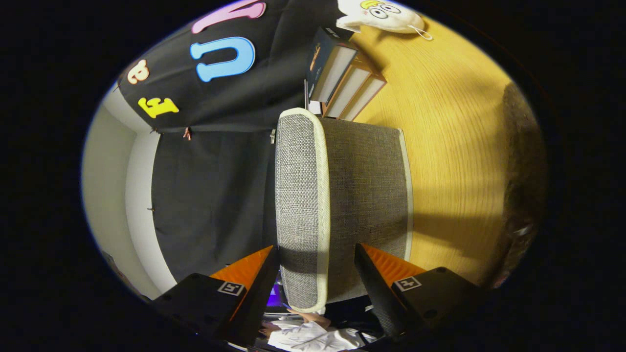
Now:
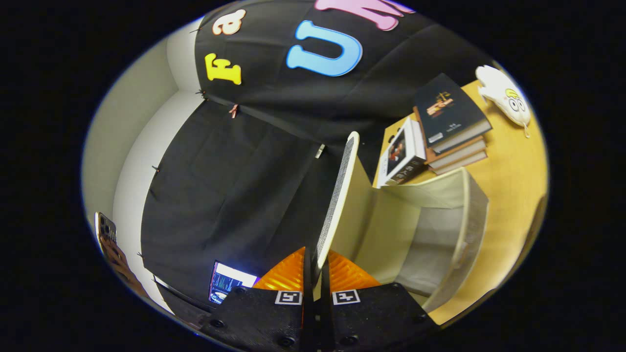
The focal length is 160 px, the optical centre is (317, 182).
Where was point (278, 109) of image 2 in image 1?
[220, 116]
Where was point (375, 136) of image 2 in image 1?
hidden
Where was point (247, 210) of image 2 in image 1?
[234, 212]
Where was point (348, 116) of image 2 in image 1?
[280, 96]
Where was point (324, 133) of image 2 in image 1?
[269, 119]
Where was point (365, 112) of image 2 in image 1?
[290, 87]
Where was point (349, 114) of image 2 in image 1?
[279, 95]
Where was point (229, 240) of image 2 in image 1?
[232, 243]
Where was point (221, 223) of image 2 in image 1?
[219, 231]
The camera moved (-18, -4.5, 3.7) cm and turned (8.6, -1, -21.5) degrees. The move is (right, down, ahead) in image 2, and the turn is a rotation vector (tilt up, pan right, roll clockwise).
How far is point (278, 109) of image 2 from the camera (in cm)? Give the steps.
In image 1: (220, 116)
Lens distortion: too large to triangulate
Depth by eye ≈ 88.8 cm
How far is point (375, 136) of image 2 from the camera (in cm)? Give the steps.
In image 1: hidden, so can't triangulate
Depth by eye ≈ 82.4 cm
